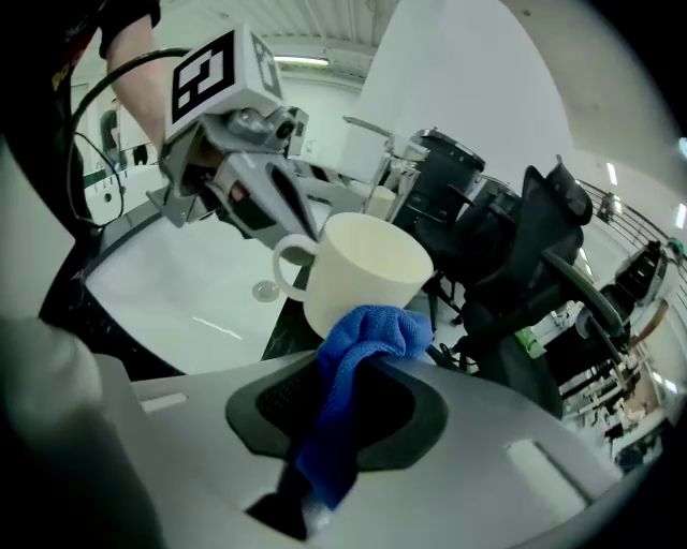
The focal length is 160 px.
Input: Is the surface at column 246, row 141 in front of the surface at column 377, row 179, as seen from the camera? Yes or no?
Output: yes
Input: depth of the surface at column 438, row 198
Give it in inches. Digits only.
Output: 39.1
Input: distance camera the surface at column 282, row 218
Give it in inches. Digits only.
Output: 4.2
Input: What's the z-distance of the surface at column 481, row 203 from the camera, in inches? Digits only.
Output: 43.5
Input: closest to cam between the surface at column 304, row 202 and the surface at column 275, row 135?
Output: surface at column 275, row 135
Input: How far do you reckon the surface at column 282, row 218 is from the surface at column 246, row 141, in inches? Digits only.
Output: 2.5
